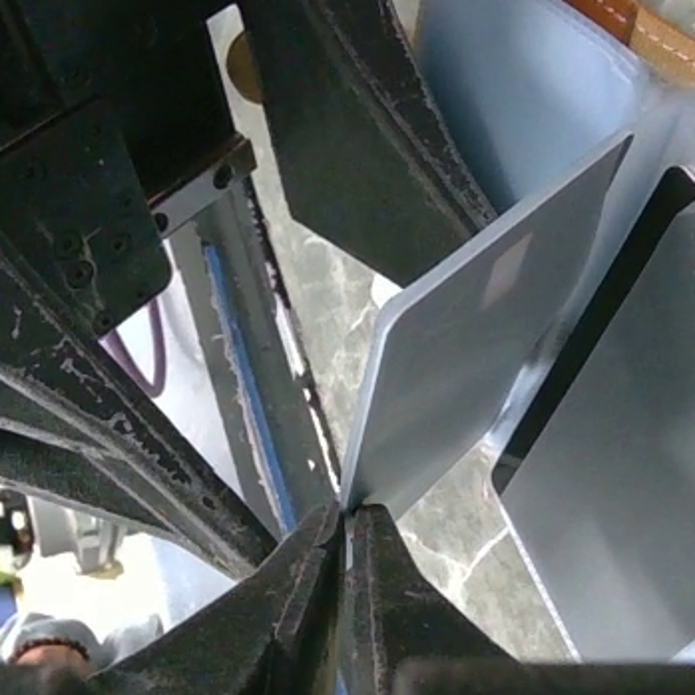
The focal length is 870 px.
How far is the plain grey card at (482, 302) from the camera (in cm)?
13.6
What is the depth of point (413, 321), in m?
0.119
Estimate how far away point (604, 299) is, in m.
0.154
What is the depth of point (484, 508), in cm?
21.7
